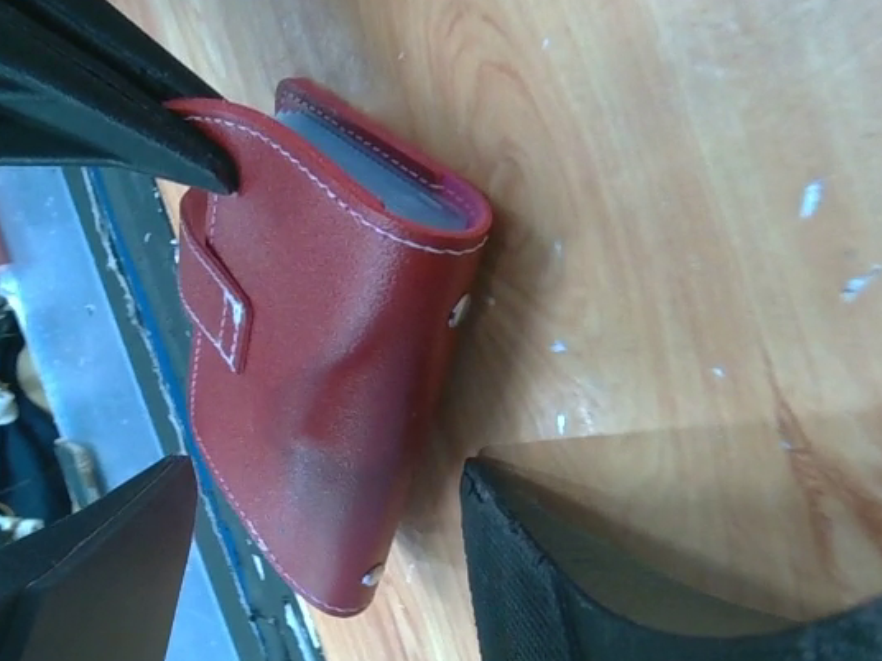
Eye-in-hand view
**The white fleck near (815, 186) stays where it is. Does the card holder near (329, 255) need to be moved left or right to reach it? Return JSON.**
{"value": "right"}

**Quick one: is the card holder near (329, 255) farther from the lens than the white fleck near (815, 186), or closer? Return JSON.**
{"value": "farther"}

